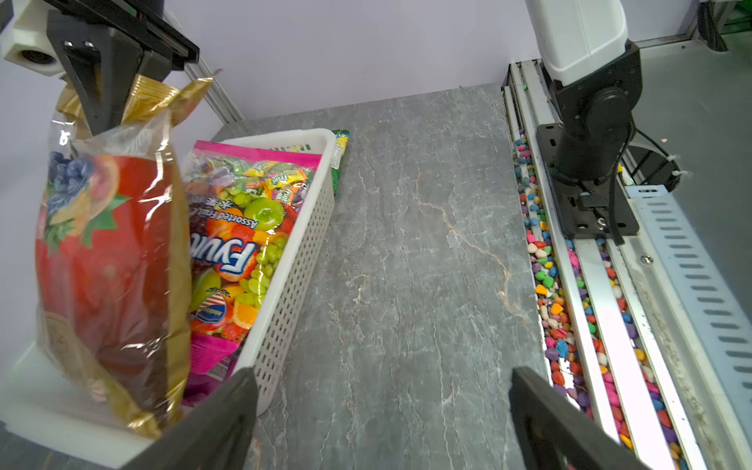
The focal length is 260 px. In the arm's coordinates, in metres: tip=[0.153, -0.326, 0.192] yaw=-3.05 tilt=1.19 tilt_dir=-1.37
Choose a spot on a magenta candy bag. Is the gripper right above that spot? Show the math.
Magenta candy bag: pixel (244, 228)
Going straight down, the gripper lands at: (433, 433)
Error right in the image: about -0.176 m
Error up in the image: about 0.171 m
Image right, in the arm's axes = (cos(yaw), sin(yaw)) = (cos(-3.05), sin(-3.05)) = (-0.996, -0.091)
Image up, in the arm's axes = (-sin(yaw), cos(yaw)) = (0.091, -0.996)
Move = error right * image right + error up * image up = -0.176 * (-0.996, -0.091) + 0.171 * (0.091, -0.996) = (0.191, -0.154) m
Target = tip + move = (0.153, -0.326) + (0.191, -0.154) = (0.344, -0.480) m
Distance to move = sqrt(0.191^2 + (-0.154)^2) = 0.245 m
Lined up (within 0.02 m)? 0.245 >= 0.02, so no
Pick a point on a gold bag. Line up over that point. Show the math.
Gold bag: pixel (109, 264)
Going straight down, the gripper lands at: (433, 433)
Error right in the image: about -0.179 m
Error up in the image: about 0.072 m
Image right, in the arm's axes = (cos(yaw), sin(yaw)) = (cos(-3.05), sin(-3.05)) = (-0.996, -0.091)
Image up, in the arm's axes = (-sin(yaw), cos(yaw)) = (0.091, -0.996)
Move = error right * image right + error up * image up = -0.179 * (-0.996, -0.091) + 0.072 * (0.091, -0.996) = (0.185, -0.055) m
Target = tip + move = (0.153, -0.326) + (0.185, -0.055) = (0.338, -0.381) m
Distance to move = sqrt(0.185^2 + (-0.055)^2) = 0.193 m
Lined up to begin with (within 0.02 m)? 0.193 >= 0.02, so no
